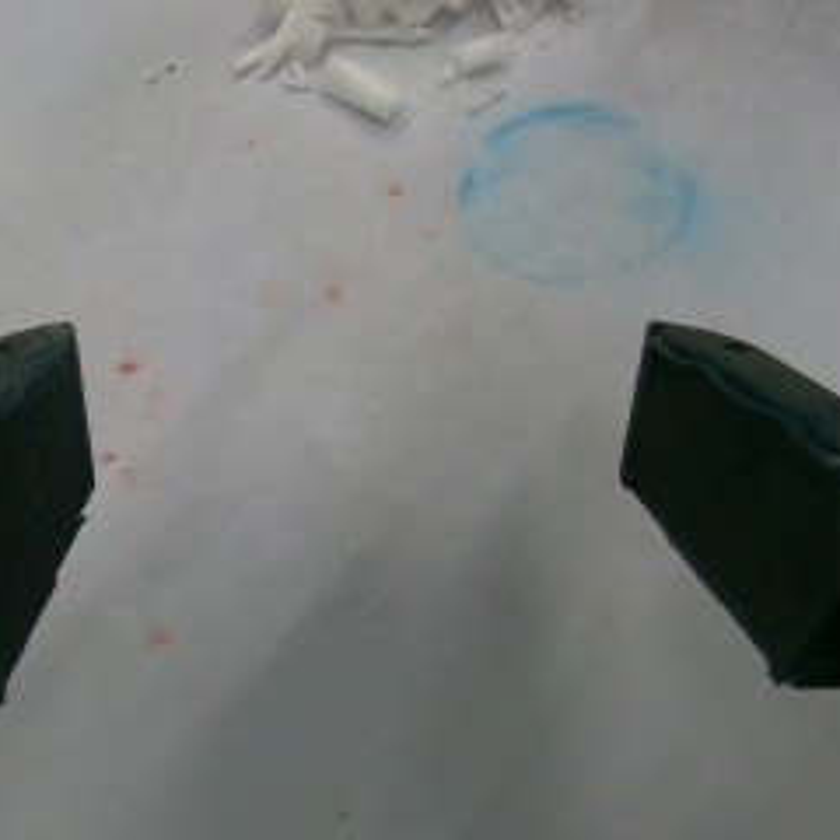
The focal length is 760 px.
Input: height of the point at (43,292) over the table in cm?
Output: 0.0 cm
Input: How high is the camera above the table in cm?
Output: 12.3 cm
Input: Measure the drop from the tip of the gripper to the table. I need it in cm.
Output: 3.2 cm
